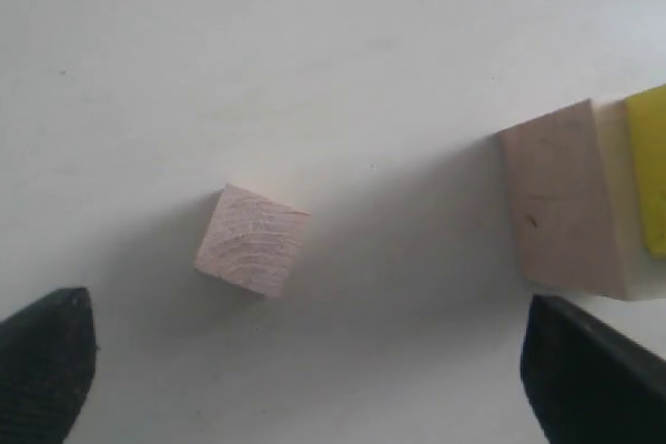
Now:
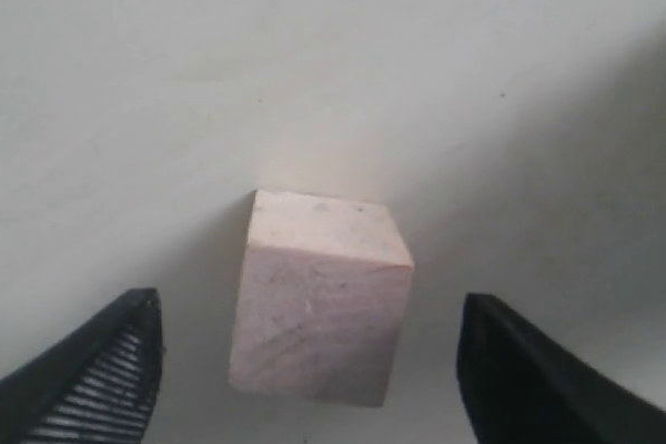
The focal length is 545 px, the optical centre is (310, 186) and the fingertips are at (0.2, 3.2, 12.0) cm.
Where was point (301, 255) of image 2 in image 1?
[252, 195]
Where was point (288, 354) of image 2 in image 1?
[233, 252]
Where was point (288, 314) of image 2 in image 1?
[238, 227]
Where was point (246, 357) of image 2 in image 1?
[209, 250]
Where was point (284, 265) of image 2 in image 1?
[242, 199]
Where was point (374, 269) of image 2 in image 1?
[289, 211]
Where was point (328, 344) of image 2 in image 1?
[256, 251]
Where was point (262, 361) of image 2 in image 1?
[218, 254]
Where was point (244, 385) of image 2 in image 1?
[204, 267]
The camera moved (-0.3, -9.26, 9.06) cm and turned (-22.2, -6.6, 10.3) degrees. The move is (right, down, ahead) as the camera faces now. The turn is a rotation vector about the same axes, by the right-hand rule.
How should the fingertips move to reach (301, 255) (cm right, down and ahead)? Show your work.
Same point in image 1: (252, 195)
Lens distortion: small
Corrected for the turn = (252, 195) rotated by (22.2, 6.6, -10.3) degrees = (296, -19)
Parallax in y = -19 - 255 = -274 px
Pixels from centre = -19 - 186 = -205 px
Depth = (focal length × move down - pixels from centre × move ahead) / parallax = (545 × (-9.26) - (-205) × 9.06) / (-274) = (-5046.7 - (-1857.3)) / (-274) = -3189.4 / (-274) = 11.6 cm
Right of the camera = (x - centre x) × depth / focal length = (301 - 310) × 11.6 / 545 = -0.2 cm
Down from the camera = (y - centre y) × depth / focal length = (255 - 186) × 11.6 / 545 = 1.5 cm
From the fingertips = (right, down, depth) - fingertips = (-0.2, 1.5, 11.6) - (0.2, 3.2, 12.0) = (-0.4, -1.7, -0.4) cm
Between the fingers? maybe
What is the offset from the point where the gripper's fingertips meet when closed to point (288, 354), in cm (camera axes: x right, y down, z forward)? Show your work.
Same point in image 1: (233, 252)
Lens distortion: small
Corrected for the turn = (233, 252) rotated by (22.2, 6.6, -10.3) degrees = (289, 46)
Parallax in y = 46 - 354 = -308 px
Pixels from centre = 46 - 186 = -140 px
Depth = (focal length × move down - pixels from centre × move ahead) / parallax = (545 × (-9.26) - (-140) × 9.06) / (-308) = (-5046.7 - (-1268.4)) / (-308) = -3778.3 / (-308) = 12.3 cm
Right of the camera = (x - centre x) × depth / focal length = (288 - 310) × 12.3 / 545 = -0.5 cm
Down from the camera = (y - centre y) × depth / focal length = (354 - 186) × 12.3 / 545 = 3.8 cm
From the fingertips = (right, down, depth) - fingertips = (-0.5, 3.8, 12.3) - (0.2, 3.2, 12.0) = (-0.7, 0.6, 0.3) cm
Between the fingers? yes
